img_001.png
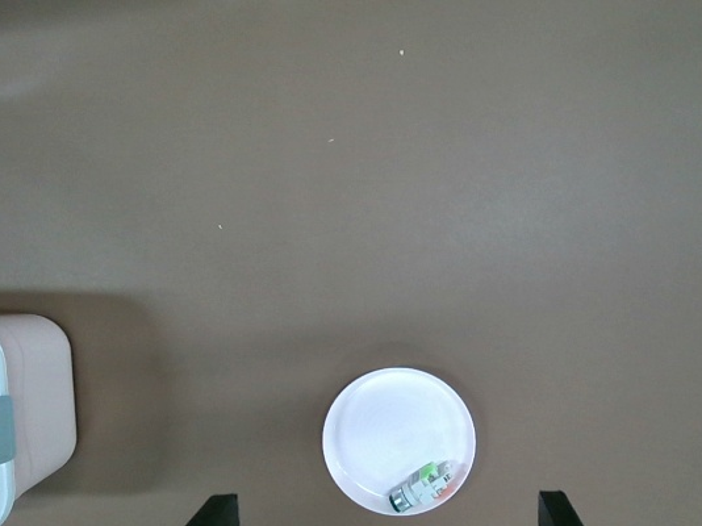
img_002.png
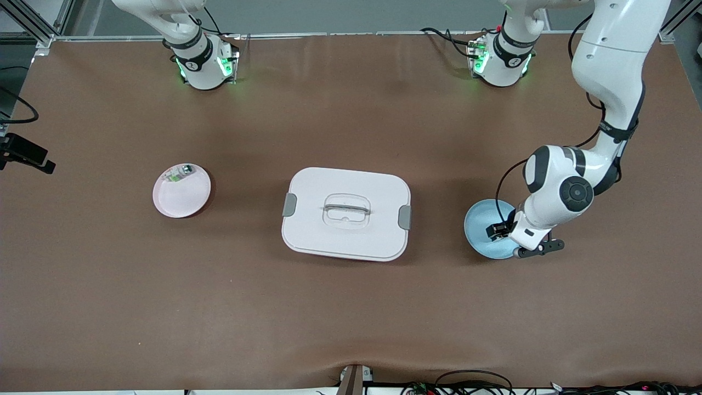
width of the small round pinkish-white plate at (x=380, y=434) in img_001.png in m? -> Around 0.184 m.
